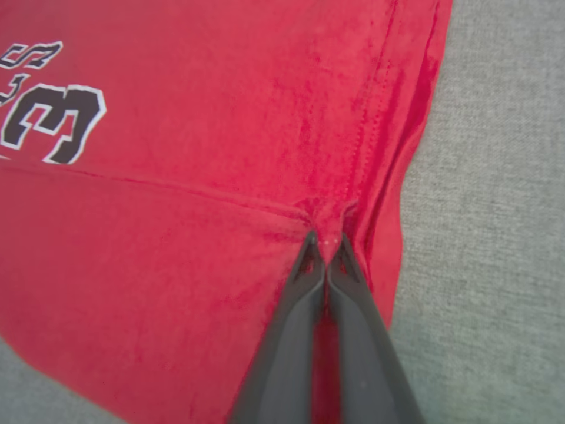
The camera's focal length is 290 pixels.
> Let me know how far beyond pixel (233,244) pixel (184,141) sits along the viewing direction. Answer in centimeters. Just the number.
2.2
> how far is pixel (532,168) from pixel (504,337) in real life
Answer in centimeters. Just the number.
5.5
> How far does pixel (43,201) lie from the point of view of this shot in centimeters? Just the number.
14.8
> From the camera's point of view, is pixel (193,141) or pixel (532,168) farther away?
pixel (193,141)
